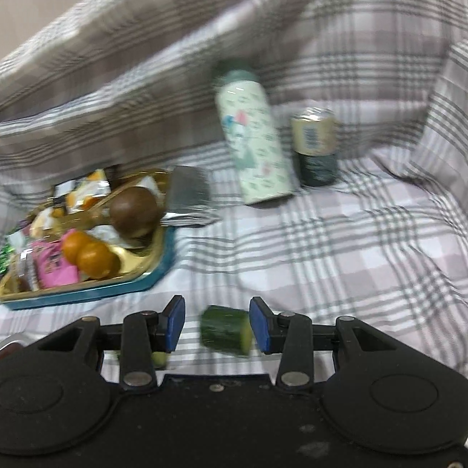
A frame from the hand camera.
Edge to edge, the patterned bottle spans 6 cm.
The distance from the camera to the foil packet is 33 cm.
